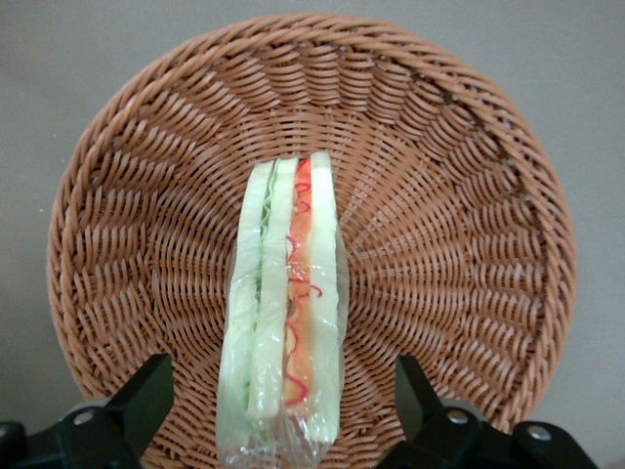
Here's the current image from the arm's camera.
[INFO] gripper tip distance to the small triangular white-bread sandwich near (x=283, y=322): 2 cm.
